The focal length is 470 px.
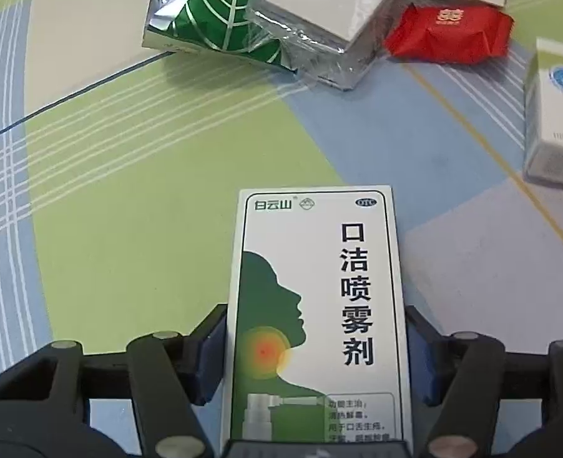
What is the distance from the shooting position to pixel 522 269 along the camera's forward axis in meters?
0.174

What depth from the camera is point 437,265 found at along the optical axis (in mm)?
178

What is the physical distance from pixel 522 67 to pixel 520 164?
0.226ft

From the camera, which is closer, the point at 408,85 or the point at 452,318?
the point at 452,318

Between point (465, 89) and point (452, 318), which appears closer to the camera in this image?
point (452, 318)

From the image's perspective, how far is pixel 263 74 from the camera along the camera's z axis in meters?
0.235

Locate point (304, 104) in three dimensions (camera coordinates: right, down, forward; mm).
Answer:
(11, -60, 223)

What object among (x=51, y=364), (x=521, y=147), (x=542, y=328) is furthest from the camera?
(x=521, y=147)

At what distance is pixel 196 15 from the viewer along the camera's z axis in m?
0.202

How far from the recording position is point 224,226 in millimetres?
196

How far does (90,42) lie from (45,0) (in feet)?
0.342

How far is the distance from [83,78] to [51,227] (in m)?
0.101

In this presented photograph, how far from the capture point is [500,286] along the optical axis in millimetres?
172

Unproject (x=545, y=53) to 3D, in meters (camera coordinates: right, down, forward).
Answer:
(0.124, -0.083, 0.186)

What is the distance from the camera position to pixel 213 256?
190 mm

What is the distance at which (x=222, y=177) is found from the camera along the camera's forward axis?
208 millimetres

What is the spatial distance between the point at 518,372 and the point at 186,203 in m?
0.154

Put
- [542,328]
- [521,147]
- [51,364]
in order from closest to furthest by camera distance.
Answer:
1. [51,364]
2. [542,328]
3. [521,147]

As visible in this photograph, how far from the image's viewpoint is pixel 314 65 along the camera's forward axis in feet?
0.730

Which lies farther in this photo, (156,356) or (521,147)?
(521,147)

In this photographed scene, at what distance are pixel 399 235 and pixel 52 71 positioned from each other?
234 mm

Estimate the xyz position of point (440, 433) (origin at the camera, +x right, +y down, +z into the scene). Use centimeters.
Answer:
(2.4, 3.2, 6.5)

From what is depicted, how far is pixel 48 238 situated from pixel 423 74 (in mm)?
204
